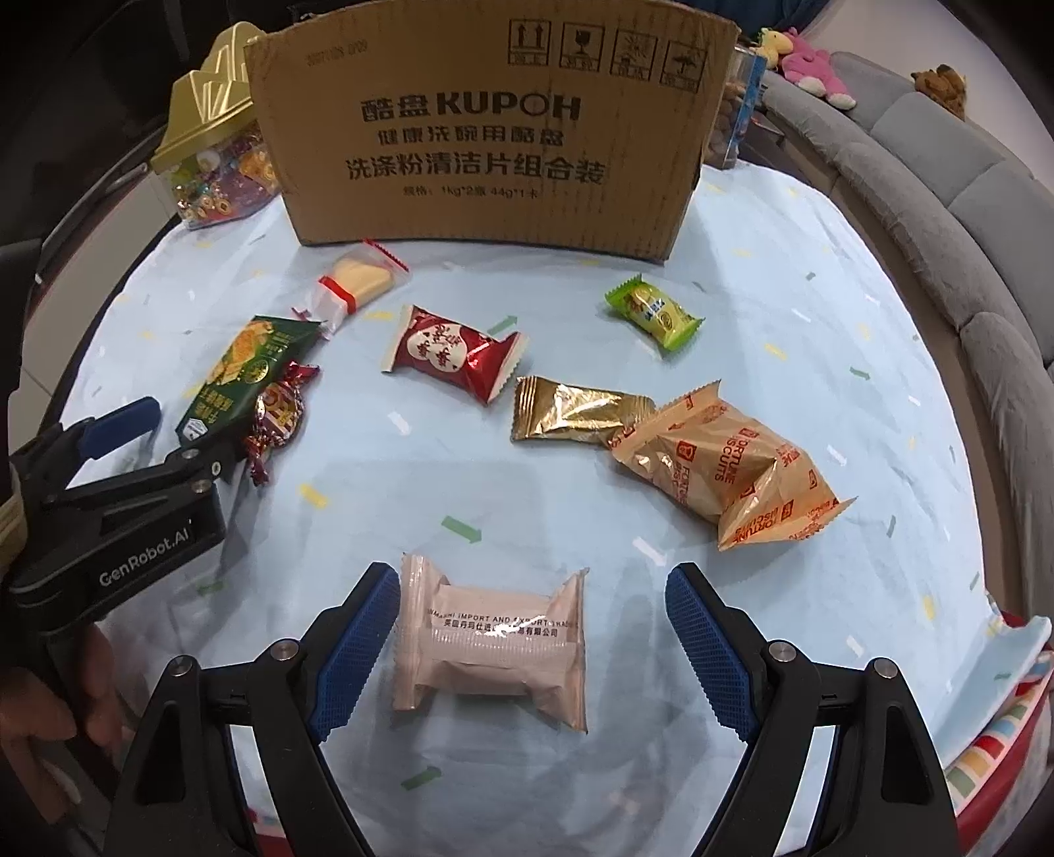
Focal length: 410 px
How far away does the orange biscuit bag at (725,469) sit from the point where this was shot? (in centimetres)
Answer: Around 12.2 centimetres
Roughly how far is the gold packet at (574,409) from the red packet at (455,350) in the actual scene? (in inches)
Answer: Around 2.1 inches
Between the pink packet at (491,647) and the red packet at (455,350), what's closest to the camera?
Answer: The pink packet
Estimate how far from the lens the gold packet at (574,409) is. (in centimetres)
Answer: Around 15.9 centimetres
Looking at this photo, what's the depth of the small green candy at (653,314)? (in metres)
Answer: Around 0.177 metres
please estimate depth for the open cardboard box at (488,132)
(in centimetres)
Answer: Around 14.5 centimetres
